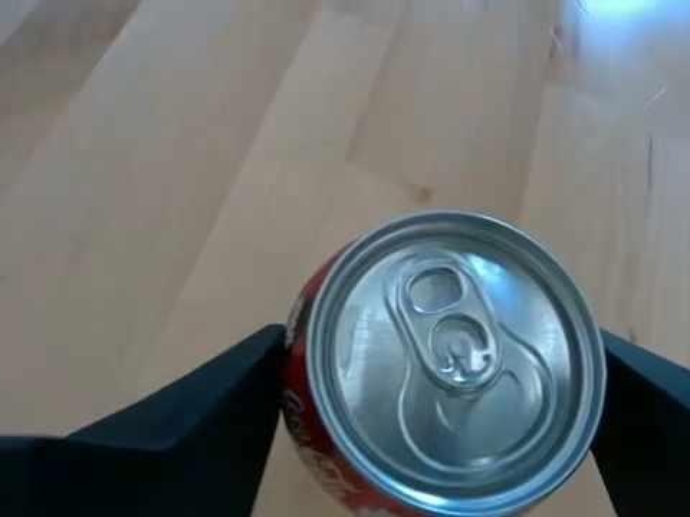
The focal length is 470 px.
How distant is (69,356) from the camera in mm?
194

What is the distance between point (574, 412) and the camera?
8.1 cm

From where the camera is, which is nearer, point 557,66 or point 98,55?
point 98,55

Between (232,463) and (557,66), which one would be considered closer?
(232,463)

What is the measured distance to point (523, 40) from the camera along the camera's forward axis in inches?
11.01

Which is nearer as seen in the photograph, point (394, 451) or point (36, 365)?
point (394, 451)

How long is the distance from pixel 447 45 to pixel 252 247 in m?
0.169

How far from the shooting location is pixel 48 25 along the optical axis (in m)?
0.258

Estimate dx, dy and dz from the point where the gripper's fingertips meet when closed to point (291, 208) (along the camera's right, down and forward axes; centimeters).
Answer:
(-4.2, -4.4, 11.7)

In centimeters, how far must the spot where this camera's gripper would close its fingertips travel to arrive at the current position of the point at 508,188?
15.7

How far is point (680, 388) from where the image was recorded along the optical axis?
6.9cm

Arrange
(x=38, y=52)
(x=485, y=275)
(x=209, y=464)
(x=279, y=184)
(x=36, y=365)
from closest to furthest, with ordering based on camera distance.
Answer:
(x=209, y=464) < (x=485, y=275) < (x=36, y=365) < (x=279, y=184) < (x=38, y=52)

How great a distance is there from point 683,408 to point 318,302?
5.9cm

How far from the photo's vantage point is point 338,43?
10.54 inches

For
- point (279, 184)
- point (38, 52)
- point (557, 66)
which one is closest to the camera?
point (279, 184)

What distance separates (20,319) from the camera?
0.199 meters

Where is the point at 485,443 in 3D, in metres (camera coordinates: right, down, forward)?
(0.025, 0.032, 0.080)

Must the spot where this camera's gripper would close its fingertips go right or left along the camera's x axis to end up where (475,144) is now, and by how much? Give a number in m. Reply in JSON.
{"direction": "right", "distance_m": 0.054}

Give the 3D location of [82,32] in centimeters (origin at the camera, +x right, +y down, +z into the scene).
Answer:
(-14.1, -12.2, 25.8)

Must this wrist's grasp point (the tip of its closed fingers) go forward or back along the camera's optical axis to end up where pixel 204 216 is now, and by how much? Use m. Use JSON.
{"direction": "forward", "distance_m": 0.113}

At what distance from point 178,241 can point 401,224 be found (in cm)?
15.2

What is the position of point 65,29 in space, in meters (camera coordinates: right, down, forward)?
(-0.150, -0.123, 0.258)

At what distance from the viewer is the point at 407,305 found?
0.086m

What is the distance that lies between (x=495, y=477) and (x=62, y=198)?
0.724ft

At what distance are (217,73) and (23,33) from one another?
0.103 meters

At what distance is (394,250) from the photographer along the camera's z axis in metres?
0.091

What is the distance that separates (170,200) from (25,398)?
0.327ft
